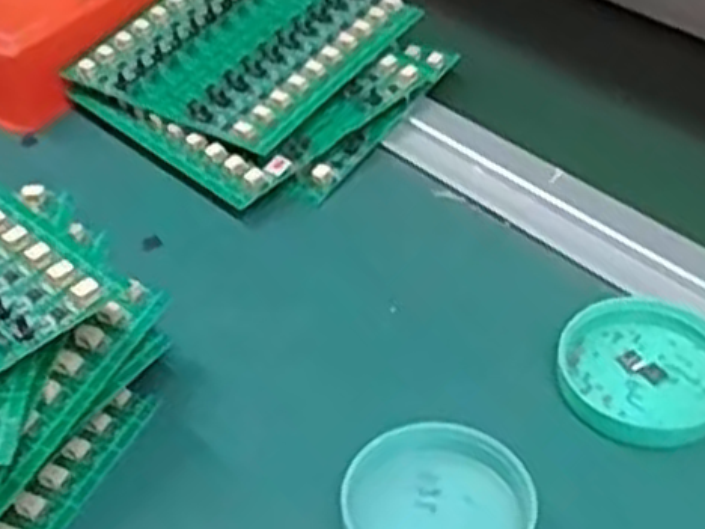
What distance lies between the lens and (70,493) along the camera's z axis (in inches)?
14.80

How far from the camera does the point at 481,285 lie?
0.459m

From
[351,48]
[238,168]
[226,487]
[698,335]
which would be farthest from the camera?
[351,48]

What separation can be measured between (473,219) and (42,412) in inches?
8.73

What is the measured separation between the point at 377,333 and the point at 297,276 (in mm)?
49

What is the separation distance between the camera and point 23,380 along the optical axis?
0.346 meters

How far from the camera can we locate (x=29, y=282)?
36.7 centimetres

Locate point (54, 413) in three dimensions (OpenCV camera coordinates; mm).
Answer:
(-102, 51, 364)

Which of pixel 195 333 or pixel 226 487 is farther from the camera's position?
pixel 195 333

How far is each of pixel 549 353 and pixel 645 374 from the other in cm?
3.8

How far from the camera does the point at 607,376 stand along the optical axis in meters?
0.412

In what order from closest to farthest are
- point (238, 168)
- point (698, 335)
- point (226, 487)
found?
point (226, 487)
point (698, 335)
point (238, 168)

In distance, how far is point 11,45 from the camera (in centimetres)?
53.0

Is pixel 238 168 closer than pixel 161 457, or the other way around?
pixel 161 457

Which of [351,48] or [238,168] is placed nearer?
[238,168]

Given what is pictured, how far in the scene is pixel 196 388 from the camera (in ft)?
1.367

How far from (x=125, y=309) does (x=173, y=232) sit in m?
0.094

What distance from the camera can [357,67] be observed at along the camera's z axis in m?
0.541

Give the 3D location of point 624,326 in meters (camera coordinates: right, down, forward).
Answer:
(0.108, 0.025, 0.425)

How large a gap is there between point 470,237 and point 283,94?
0.383 ft

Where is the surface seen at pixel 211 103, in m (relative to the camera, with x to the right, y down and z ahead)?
(-0.068, -0.077, 0.516)

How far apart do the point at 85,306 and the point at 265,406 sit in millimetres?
84

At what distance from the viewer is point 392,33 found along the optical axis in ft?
1.837
